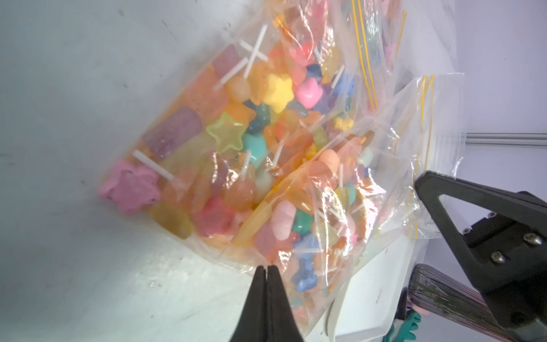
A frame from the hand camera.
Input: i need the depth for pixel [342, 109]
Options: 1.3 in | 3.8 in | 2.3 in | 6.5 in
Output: 6.5 in
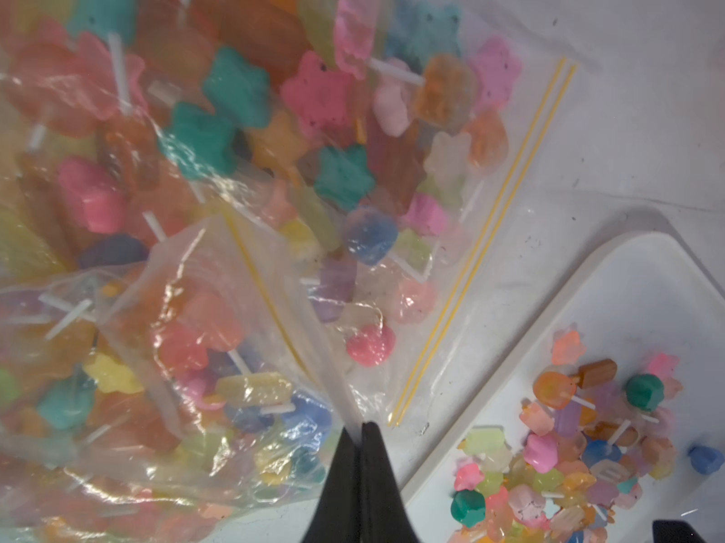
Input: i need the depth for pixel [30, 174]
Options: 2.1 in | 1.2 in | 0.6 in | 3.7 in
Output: 3.7 in
